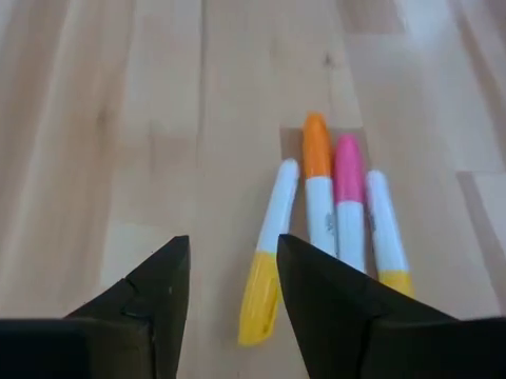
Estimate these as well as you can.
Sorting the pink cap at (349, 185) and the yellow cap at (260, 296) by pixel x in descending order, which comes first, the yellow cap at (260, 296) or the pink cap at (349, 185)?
the pink cap

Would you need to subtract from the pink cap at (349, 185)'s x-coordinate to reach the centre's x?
yes

